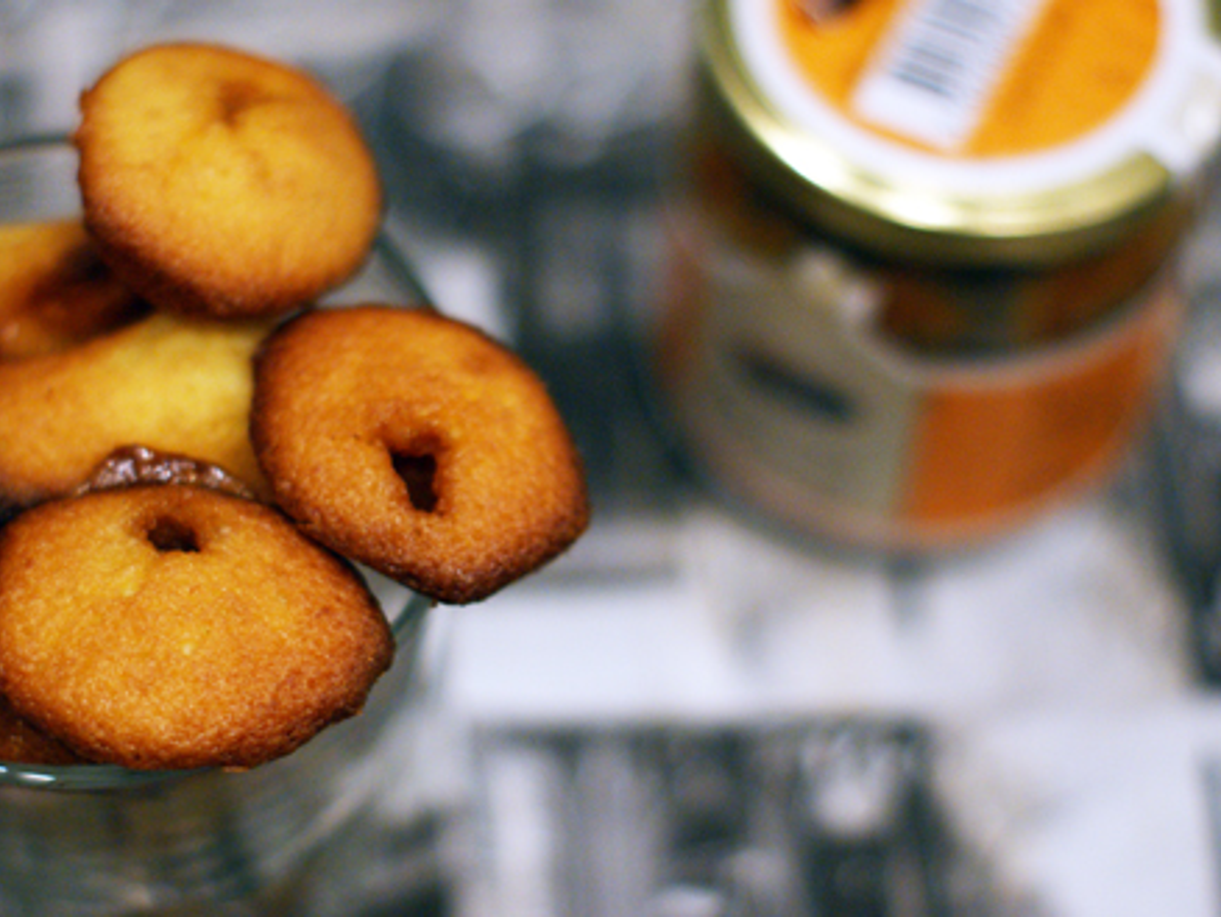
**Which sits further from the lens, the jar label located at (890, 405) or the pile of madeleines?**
the jar label

